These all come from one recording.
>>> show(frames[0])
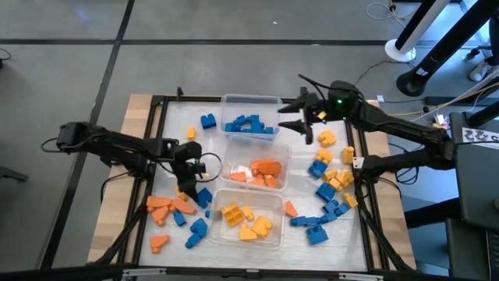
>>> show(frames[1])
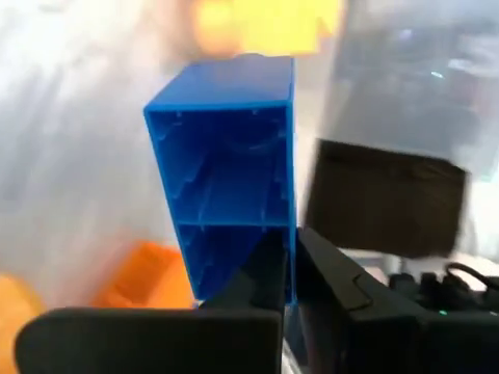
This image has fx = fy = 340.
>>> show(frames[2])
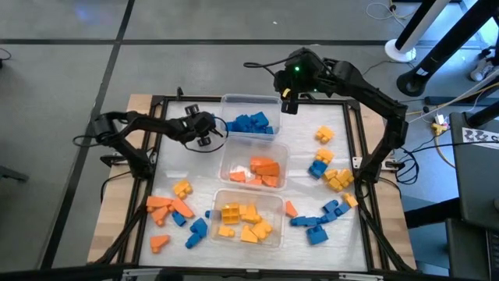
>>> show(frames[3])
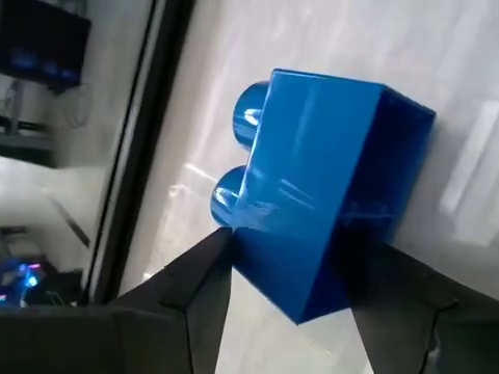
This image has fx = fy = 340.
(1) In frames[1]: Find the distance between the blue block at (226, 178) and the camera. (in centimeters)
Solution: 10.7 centimetres
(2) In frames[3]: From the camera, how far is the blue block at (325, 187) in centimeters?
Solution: 8.0 centimetres
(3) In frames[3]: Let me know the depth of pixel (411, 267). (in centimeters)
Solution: 7.7 centimetres
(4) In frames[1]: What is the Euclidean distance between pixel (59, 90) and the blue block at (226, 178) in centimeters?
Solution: 7.9 centimetres
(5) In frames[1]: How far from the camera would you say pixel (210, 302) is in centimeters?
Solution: 6.3 centimetres
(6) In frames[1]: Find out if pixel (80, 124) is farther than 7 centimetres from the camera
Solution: Yes
